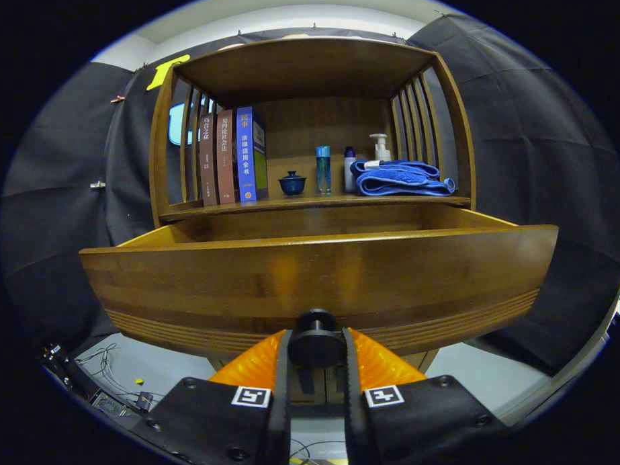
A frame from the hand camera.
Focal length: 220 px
<question>How far into the scene is the surface at (310, 102), counting from the camera?</question>
<answer>Roughly 58.4 cm from the viewpoint.</answer>
<question>Need the camera-distance difference: the surface at (223, 138) minus the folded blue towel seen at (402, 179).</question>
<answer>About 9.1 cm further away.</answer>
<question>At what distance from the camera does the white pump bottle seen at (380, 149) appear?</question>
<answer>About 53.4 cm from the camera.</answer>
